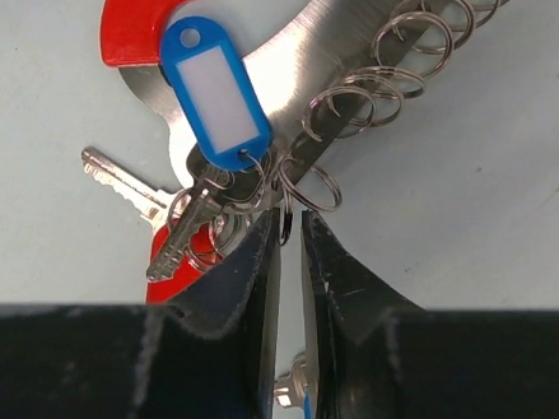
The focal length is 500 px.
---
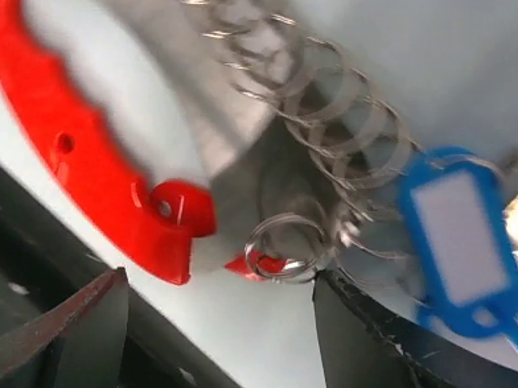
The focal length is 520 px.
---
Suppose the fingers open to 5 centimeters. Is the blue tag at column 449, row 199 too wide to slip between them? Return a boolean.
False

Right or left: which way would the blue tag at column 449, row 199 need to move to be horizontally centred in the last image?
Left.

